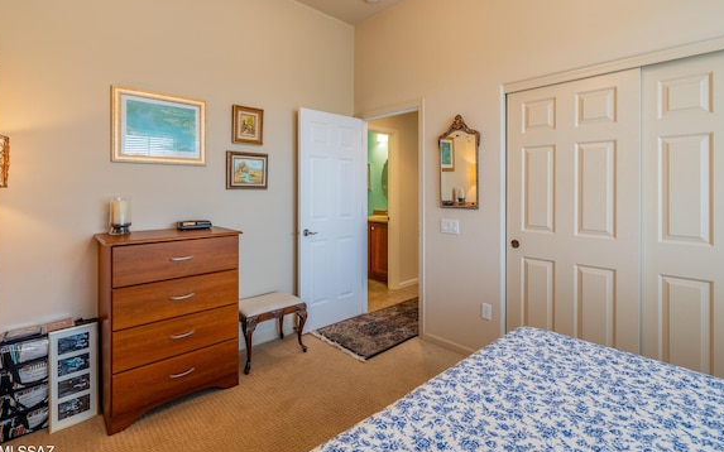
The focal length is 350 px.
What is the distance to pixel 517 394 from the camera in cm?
109

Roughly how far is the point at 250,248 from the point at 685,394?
273 centimetres

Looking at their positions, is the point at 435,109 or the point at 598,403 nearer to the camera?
the point at 598,403

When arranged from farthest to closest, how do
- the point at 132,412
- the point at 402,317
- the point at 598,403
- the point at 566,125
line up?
the point at 402,317
the point at 566,125
the point at 132,412
the point at 598,403

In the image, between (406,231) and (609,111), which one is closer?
(609,111)

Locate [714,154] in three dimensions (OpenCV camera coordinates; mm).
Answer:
(1840, -374, 1883)

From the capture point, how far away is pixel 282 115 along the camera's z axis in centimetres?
317

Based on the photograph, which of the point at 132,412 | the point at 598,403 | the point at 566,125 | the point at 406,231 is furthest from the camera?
the point at 406,231

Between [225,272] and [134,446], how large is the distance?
1011mm

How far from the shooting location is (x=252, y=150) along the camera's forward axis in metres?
2.97

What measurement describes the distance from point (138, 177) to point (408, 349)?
2.46 meters

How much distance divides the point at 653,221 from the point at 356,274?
2438 millimetres

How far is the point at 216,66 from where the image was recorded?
2.73 m

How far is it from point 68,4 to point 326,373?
292 centimetres

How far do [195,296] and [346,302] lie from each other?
1.73 metres

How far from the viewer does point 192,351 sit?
2.17 meters

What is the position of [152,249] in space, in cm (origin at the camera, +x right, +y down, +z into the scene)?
(-120, 13, 200)

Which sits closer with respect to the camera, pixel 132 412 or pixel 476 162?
pixel 132 412

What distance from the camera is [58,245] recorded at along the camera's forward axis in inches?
83.4

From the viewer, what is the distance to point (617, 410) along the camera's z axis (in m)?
1.02

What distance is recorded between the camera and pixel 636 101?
2.08 m

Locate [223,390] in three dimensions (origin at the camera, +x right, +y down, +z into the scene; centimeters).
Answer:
(-93, 110, 235)

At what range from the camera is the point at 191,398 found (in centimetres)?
226
